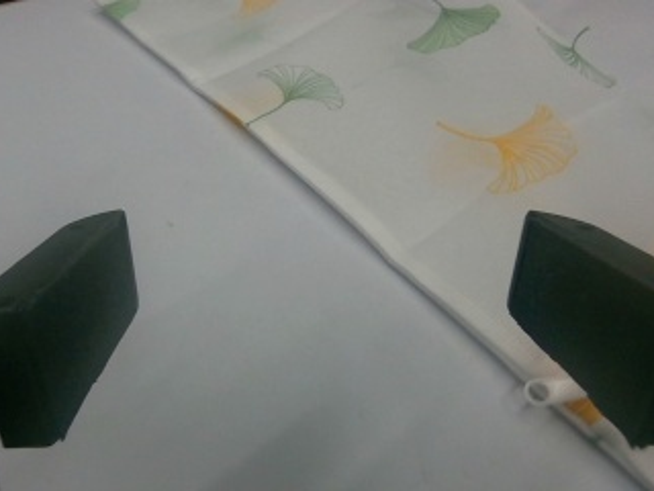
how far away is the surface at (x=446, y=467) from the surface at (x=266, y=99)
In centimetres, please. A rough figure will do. 19 cm
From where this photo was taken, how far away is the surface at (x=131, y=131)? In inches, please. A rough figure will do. Approximately 8 in.
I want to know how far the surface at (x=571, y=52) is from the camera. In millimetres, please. Somewhere near 305 mm.
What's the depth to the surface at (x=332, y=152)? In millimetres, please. Maybe 207 mm.
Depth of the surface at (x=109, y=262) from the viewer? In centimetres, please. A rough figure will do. I'd say 8 cm.
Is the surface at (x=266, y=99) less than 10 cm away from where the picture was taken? No.
